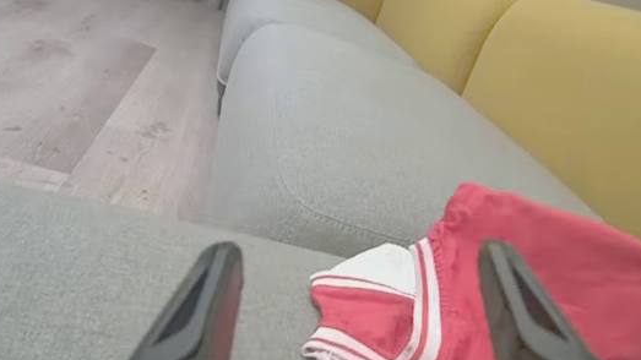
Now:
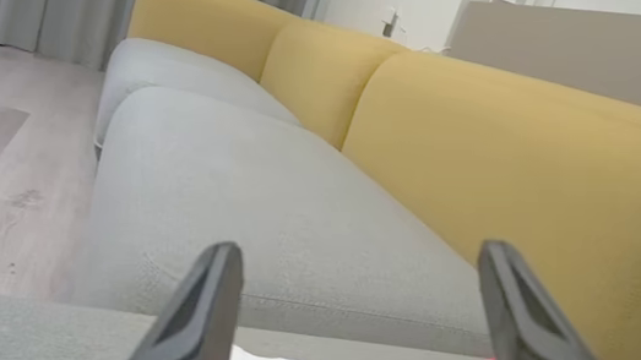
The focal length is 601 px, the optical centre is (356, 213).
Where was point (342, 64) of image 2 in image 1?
[466, 6]
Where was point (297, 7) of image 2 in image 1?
out of view
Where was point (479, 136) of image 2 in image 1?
[624, 85]
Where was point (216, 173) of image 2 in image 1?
[348, 110]
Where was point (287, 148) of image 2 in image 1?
[413, 90]
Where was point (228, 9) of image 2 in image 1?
out of view
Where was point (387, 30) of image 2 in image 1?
out of view
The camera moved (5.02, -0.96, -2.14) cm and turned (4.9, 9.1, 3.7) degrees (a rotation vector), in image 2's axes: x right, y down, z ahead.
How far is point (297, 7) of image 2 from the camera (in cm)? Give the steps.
Same point in image 1: out of view, so can't triangulate
Depth by eye: about 356.4 cm
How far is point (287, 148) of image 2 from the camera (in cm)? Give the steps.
Same point in image 1: (413, 90)
Lens distortion: small
With the camera's turn undone = (413, 90) rotated by (-4.9, -9.1, -3.7) degrees = (311, 143)
Parallax in x = 311 - 287 = 24 px
Pixels from centre = 311 - 356 = -45 px
Depth = (focal length * move right - pixels from centre * move ahead) / parallax = (601 * 5.02 - (-45) * (-2.14)) / 24 = (3017.02 - 96.3) / 24 = 2920.72 / 24 = 121.7 cm
